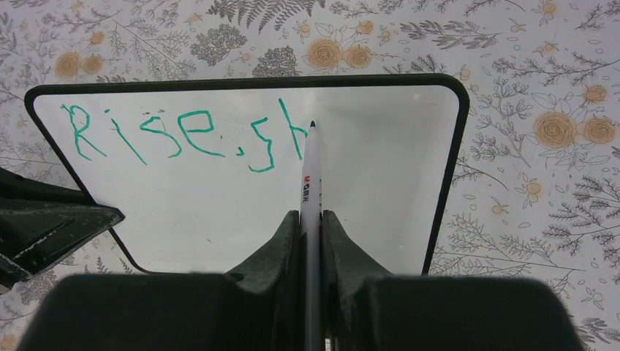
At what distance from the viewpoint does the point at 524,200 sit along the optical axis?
1.044 feet

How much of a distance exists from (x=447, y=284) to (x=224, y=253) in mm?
286

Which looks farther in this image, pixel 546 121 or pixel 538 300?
pixel 546 121

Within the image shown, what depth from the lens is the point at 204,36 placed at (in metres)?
0.407

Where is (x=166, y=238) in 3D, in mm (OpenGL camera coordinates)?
(-138, -55, -297)

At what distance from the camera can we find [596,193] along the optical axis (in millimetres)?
309

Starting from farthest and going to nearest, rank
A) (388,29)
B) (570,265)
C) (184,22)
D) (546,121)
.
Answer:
(184,22) → (388,29) → (546,121) → (570,265)

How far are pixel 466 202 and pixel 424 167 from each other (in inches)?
5.46

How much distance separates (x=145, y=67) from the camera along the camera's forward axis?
0.414 meters

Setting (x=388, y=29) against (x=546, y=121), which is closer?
(x=546, y=121)

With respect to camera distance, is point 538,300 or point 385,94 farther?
point 385,94

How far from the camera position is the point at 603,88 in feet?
1.060

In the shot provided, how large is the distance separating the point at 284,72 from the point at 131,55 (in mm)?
216

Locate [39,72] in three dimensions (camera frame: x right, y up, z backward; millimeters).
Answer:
(-386, 151, -441)

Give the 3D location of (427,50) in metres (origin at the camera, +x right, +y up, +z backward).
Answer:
(0.130, 0.147, -0.358)

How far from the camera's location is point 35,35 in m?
0.452

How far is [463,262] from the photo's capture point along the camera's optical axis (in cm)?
31.9

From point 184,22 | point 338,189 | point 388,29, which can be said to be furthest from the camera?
point 184,22

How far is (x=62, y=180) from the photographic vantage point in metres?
0.407

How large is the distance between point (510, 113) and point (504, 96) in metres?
0.020

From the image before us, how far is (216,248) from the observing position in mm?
299

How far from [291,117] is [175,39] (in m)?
0.302

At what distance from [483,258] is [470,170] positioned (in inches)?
3.58
